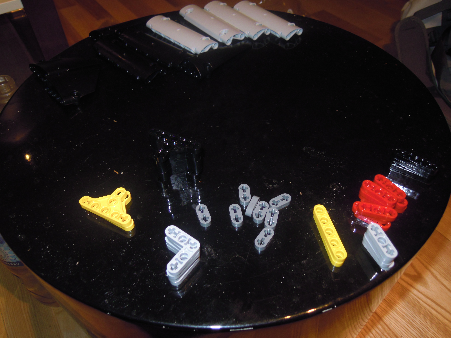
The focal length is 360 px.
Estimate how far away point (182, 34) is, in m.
0.389
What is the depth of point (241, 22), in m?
0.411
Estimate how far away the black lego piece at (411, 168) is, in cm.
26.0
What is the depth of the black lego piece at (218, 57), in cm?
36.6
